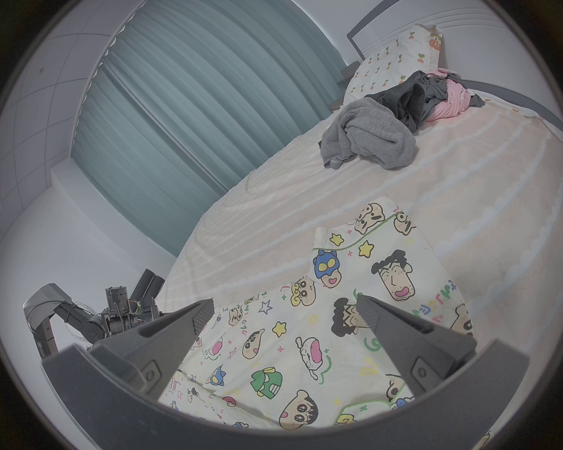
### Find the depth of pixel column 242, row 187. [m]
Roughly 1.014 m.

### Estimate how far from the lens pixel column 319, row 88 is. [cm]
It's about 105.3 cm away.

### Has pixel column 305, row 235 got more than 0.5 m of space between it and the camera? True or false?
False.

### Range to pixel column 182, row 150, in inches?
I'd say 50.1 in.

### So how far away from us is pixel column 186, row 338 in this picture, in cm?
Around 5.7 cm.

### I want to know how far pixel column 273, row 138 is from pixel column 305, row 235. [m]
I get 1.287 m.

